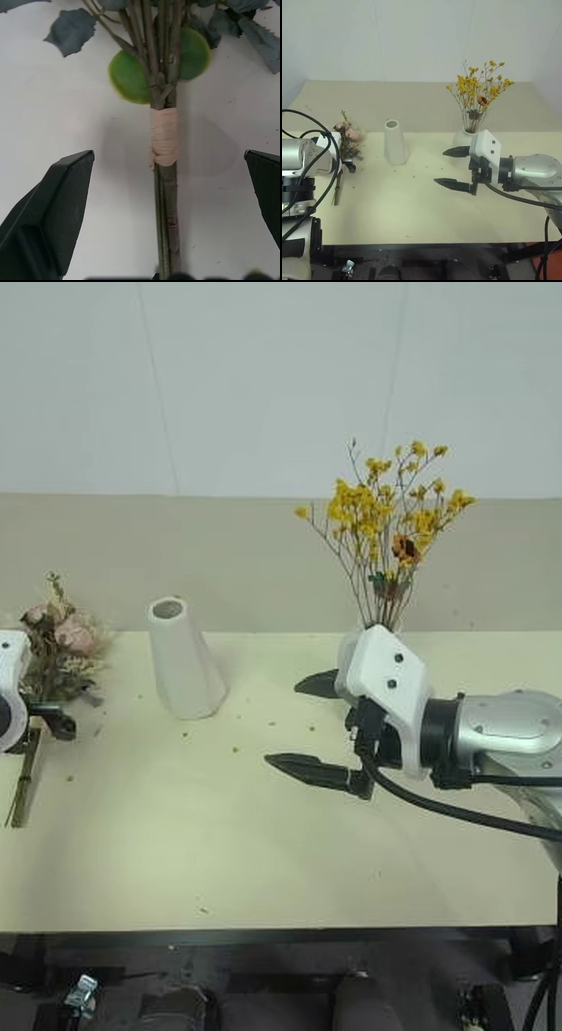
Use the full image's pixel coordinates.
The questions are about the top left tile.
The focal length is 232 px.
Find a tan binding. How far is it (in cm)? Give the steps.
Position in the image: (164, 135)
Edge pixels: (164, 108), (164, 165)
Size in the image = 165 − 108 = 57 px
True size ≈ 2.7 cm
Depth = focal length × true size / size in the image = 232 × 2.7 / 57 = 11.0 cm
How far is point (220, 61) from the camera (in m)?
0.12
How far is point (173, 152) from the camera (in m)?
0.11
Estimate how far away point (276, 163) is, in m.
0.08
